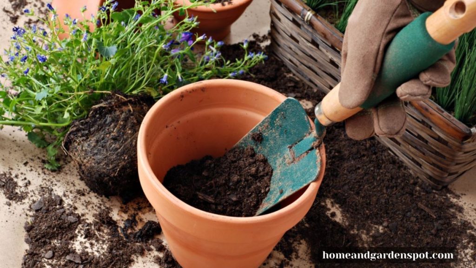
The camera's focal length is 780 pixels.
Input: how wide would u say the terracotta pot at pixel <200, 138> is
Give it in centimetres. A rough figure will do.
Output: approx. 16 cm
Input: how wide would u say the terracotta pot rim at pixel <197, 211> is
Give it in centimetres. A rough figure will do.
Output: approx. 14 cm
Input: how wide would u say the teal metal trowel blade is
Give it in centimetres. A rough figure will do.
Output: approx. 7 cm
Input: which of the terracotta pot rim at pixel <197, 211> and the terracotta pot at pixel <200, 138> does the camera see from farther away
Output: the terracotta pot
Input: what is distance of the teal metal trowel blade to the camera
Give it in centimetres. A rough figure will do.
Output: approx. 70 cm
